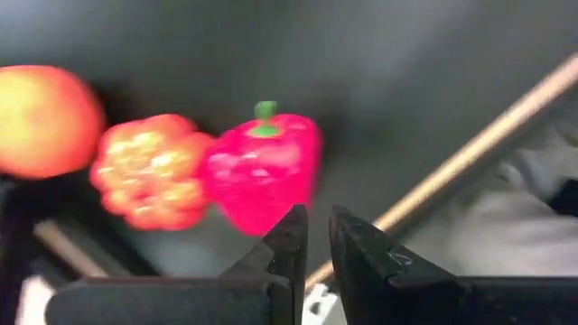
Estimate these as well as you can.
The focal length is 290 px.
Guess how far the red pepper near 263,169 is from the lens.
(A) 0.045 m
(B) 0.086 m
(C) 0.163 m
(C) 0.163 m

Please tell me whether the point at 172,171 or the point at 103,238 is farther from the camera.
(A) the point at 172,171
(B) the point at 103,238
(B) the point at 103,238

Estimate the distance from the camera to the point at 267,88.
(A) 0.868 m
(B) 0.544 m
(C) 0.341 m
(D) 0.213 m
(D) 0.213 m

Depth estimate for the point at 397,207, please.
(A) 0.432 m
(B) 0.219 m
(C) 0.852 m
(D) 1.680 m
(B) 0.219 m

